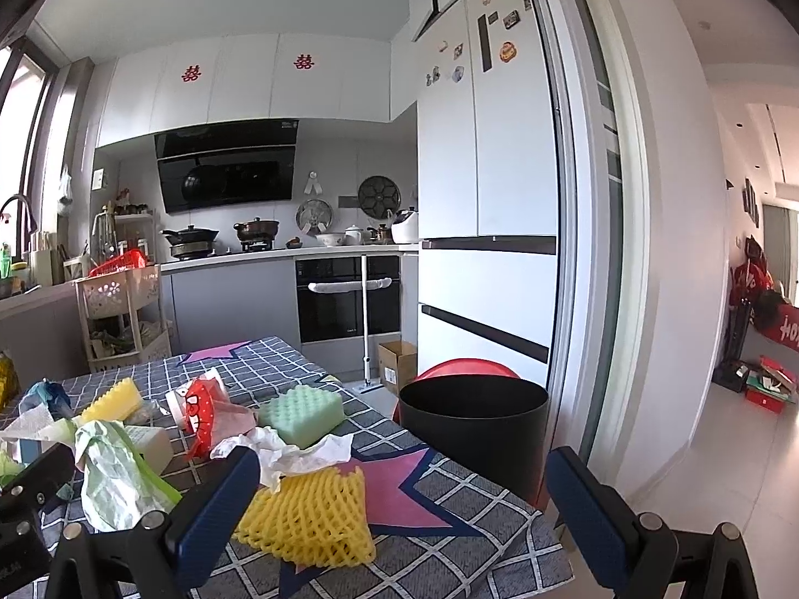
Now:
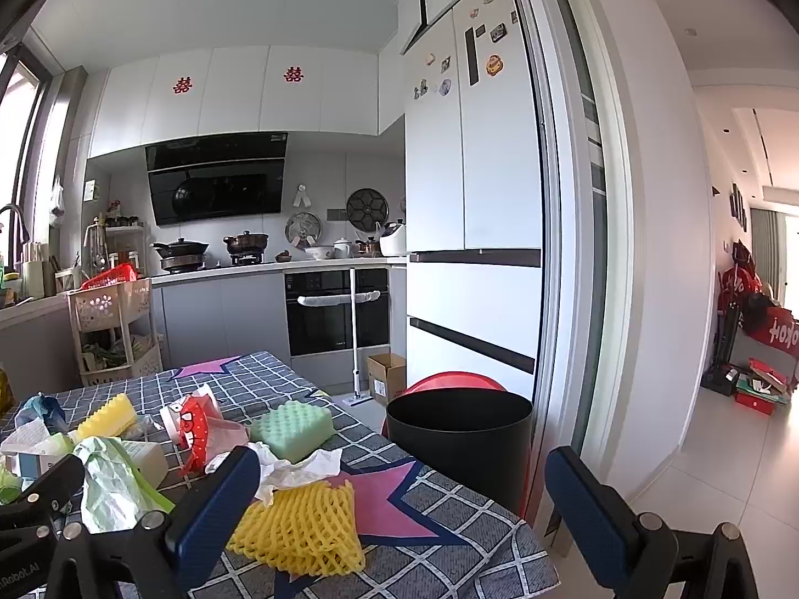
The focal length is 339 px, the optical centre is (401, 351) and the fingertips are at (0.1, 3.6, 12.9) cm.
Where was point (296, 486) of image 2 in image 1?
[304, 473]
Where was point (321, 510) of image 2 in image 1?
[330, 498]
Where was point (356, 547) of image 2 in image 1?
[367, 537]
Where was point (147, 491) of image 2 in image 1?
[149, 477]
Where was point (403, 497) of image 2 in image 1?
[415, 485]
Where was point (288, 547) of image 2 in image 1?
[295, 536]
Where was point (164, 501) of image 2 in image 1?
[168, 488]
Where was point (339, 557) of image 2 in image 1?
[348, 547]
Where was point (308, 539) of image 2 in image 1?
[316, 528]
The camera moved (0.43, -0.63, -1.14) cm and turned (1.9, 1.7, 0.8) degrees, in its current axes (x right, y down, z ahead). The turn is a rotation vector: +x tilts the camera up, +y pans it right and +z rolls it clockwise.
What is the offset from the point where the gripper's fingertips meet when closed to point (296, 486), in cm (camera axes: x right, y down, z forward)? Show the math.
Match in image 1: (304, 473)
Lens distortion: too large to triangulate
Depth by eye ~ 26.5 cm
Right of the camera ~ -9.1 cm
Down from the camera ~ 11.7 cm
Offset = (right, down, depth) - fingertips = (-9.1, 11.7, 26.5) - (0.1, 3.6, 12.9) = (-9.2, 8.1, 13.6) cm
Between the fingers? no
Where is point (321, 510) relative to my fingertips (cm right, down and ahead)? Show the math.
Match in image 1: (330, 498)
Lens distortion: too large to triangulate
Depth by eye ~ 25.0 cm
Right of the camera ~ -6.6 cm
Down from the camera ~ 13.1 cm
Offset = (right, down, depth) - fingertips = (-6.6, 13.1, 25.0) - (0.1, 3.6, 12.9) = (-6.7, 9.5, 12.1) cm
Between the fingers? no
